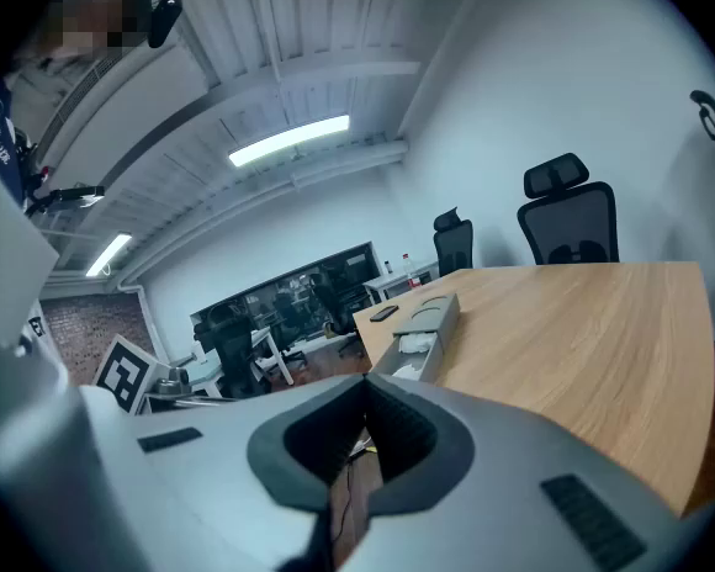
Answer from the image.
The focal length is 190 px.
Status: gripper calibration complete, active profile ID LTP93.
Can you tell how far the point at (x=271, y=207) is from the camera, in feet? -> ~9.1 ft
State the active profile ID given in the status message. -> LTP93
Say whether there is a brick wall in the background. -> Yes, there is.
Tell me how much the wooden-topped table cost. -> I can't tell what the table cost from a photo.
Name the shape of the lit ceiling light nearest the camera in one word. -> Rectangular
